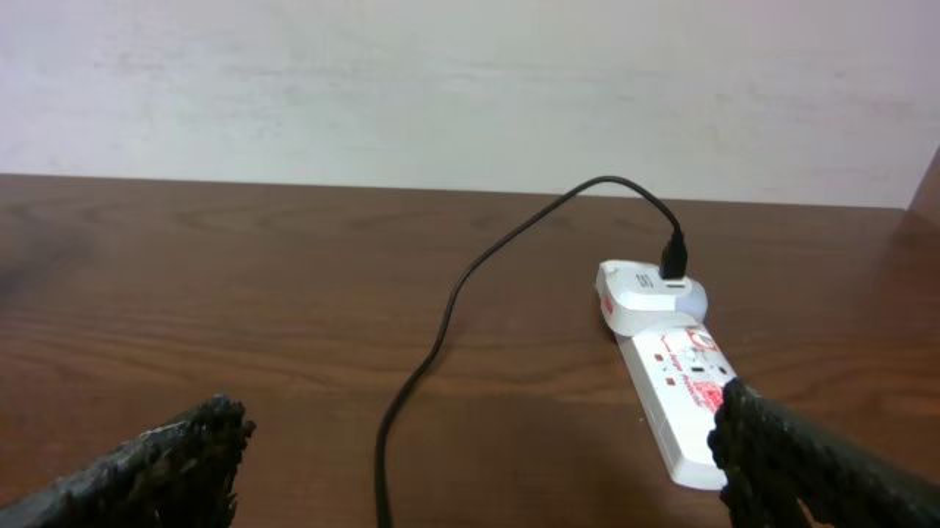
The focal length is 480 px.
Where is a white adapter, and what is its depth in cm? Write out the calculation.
Position in the image: (654, 308)
Endpoints: (634, 386), (718, 351)
Apparent span = √((718 - 634)² + (386 - 351)²) = 91 px
Real span ≈ 6.4 cm
Distance = focal length × real span / apparent span = 480 × 6.4 / 91 = 33.8 cm
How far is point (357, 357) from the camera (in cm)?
34.9
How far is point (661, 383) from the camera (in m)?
0.301
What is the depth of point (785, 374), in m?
0.346
